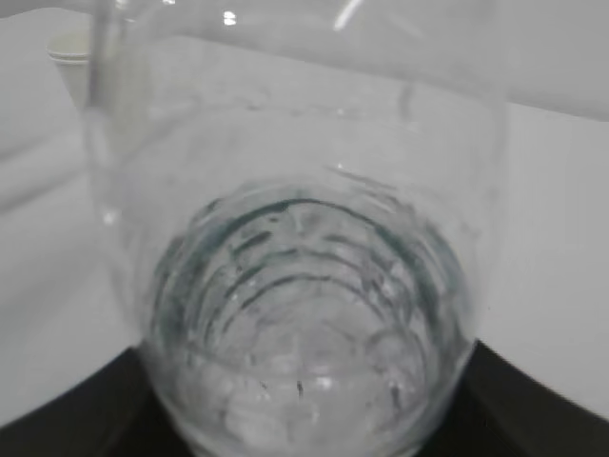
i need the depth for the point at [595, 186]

about 33 centimeters

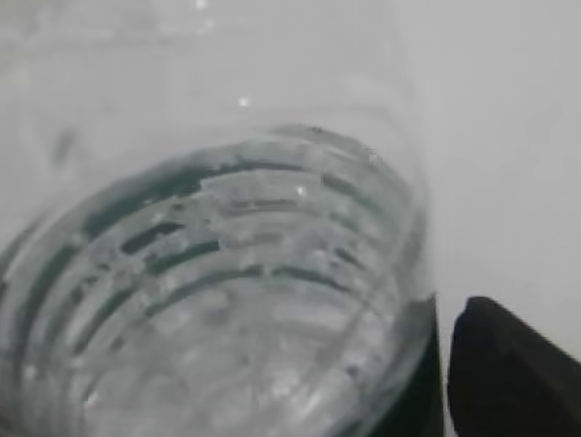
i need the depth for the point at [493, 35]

about 27 centimeters

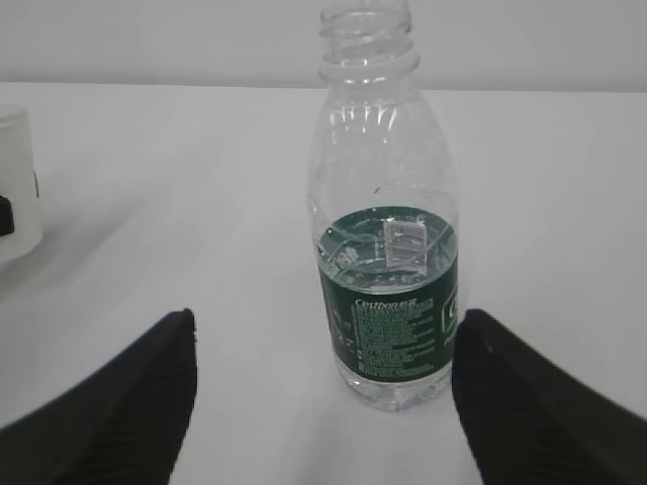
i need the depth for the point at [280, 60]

about 55 centimeters

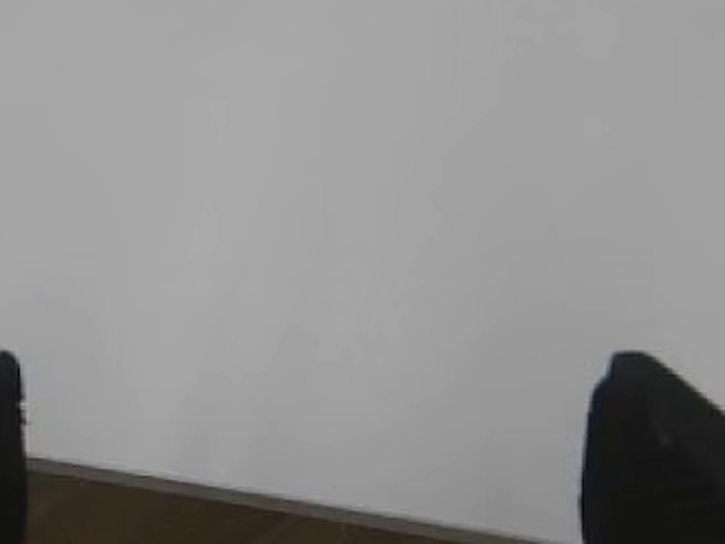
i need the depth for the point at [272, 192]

about 39 centimeters

